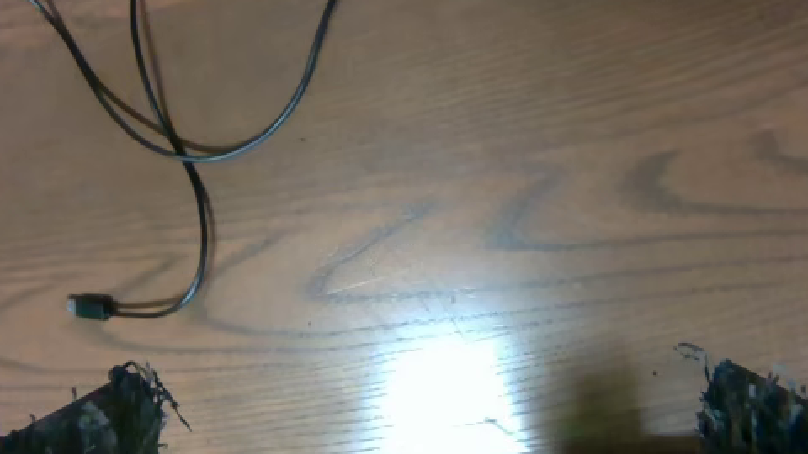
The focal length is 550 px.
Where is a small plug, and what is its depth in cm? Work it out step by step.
Pixel: (91, 306)
Opposite edges: (67, 304), (114, 308)
Size in pixels = √((114 − 67)² + (308 − 304)²) = 47 px
True size ≈ 3.6 cm
Distance from the camera = focal length × true size / size in pixels = 550 × 3.6 / 47 = 42.1 cm
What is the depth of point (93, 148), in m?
0.41
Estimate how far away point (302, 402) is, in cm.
40.5
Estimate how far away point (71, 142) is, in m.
0.42
